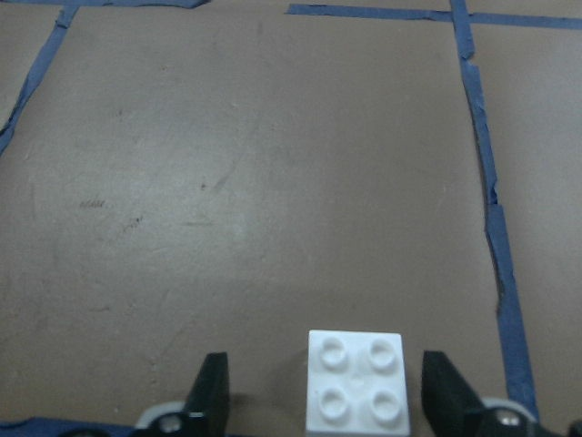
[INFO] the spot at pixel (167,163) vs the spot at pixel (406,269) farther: The spot at pixel (167,163).
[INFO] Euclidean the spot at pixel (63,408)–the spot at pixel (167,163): 113 millimetres.
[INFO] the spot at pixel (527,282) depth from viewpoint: 177 millimetres.
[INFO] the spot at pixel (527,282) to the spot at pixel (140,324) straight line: 161 millimetres.
